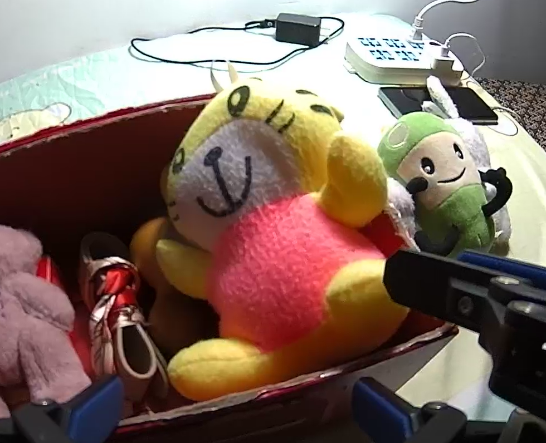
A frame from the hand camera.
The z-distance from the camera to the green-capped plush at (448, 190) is 12 inches.
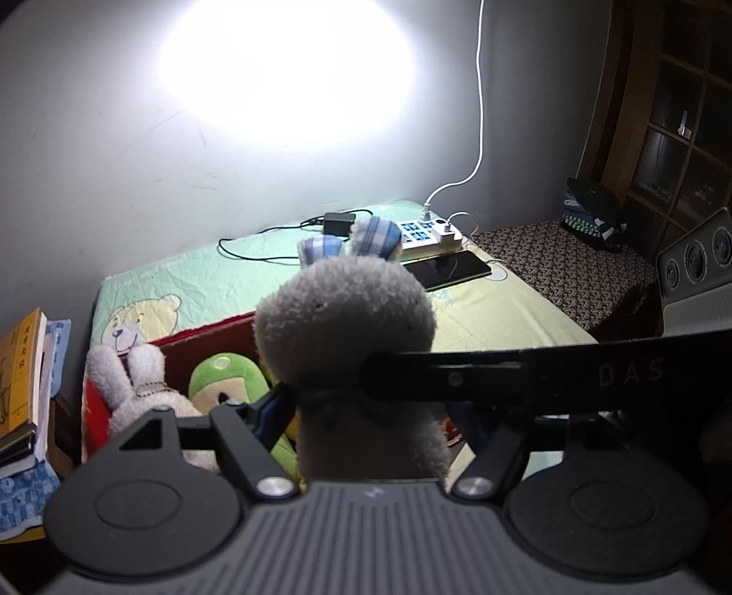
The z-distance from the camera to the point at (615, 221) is 40 inches.
